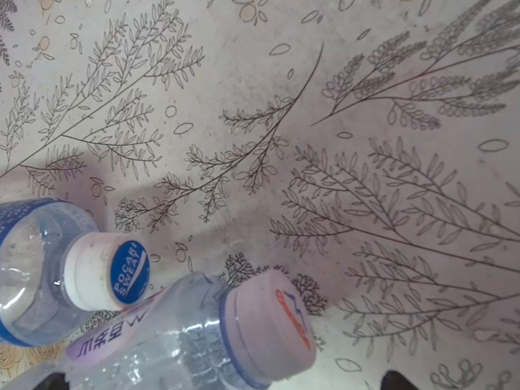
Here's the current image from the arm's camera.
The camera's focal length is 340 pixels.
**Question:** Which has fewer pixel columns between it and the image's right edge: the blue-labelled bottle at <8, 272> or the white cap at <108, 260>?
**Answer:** the white cap

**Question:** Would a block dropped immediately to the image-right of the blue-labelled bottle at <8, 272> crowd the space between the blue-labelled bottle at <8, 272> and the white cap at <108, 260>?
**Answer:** yes

